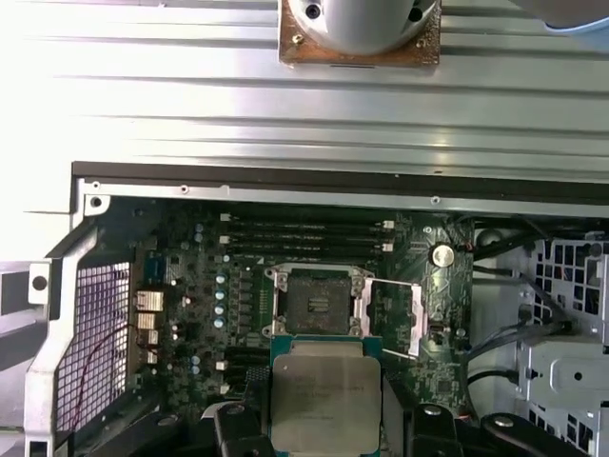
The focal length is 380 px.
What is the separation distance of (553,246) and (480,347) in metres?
0.115

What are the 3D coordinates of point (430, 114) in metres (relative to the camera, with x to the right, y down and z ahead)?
(0.127, -0.117, 0.374)

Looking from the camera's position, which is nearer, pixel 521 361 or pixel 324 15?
pixel 521 361

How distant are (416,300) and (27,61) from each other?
448 millimetres

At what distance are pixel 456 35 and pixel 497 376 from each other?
1.107 ft

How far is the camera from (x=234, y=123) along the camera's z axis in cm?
37.9

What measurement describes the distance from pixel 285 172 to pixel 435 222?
0.199 m

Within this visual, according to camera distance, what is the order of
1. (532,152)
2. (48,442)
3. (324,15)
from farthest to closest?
1. (532,152)
2. (324,15)
3. (48,442)

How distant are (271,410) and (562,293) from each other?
0.287 metres

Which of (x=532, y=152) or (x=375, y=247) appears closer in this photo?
(x=375, y=247)

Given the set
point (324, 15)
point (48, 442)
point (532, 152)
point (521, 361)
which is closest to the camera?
point (48, 442)

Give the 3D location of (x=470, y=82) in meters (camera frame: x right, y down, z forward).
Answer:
(0.167, -0.149, 0.373)

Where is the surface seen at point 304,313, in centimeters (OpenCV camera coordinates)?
(0.2, 7.5, 35.2)

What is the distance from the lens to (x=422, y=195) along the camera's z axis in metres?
0.204

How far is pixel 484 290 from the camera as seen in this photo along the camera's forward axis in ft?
1.199

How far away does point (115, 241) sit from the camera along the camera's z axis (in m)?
0.260

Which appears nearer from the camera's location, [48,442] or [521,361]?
[48,442]

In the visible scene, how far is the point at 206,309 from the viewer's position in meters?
0.356

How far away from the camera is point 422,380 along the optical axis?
352mm

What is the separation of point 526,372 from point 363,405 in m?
0.192

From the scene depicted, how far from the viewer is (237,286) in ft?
1.163

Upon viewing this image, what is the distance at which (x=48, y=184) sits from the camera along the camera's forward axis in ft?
0.682

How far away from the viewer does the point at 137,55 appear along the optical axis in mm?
381
